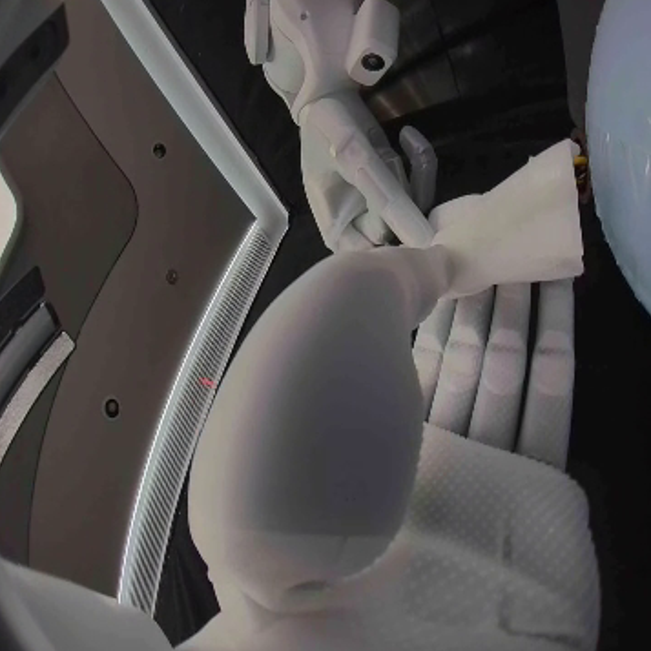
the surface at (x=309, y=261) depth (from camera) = 128cm
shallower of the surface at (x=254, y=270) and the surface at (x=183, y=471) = the surface at (x=183, y=471)
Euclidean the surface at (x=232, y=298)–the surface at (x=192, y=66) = 124cm
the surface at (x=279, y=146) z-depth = 132cm
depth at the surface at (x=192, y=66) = 113cm
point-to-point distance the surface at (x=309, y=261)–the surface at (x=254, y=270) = 43cm
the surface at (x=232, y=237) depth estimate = 144cm
